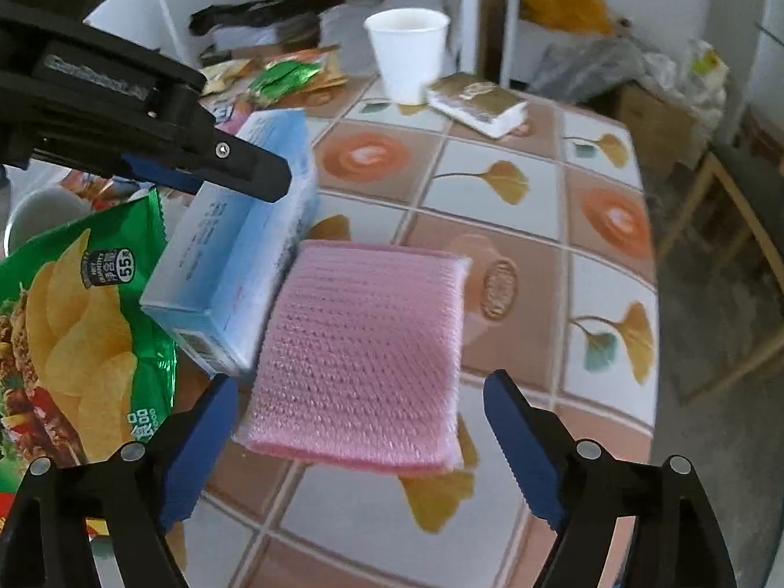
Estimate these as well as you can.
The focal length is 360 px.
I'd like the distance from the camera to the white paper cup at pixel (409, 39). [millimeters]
246 mm.

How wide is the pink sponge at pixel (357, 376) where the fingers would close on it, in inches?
3.4 in.

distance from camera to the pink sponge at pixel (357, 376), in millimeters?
144 mm.

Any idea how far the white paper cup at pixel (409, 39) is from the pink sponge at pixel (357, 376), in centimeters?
26.8 cm.

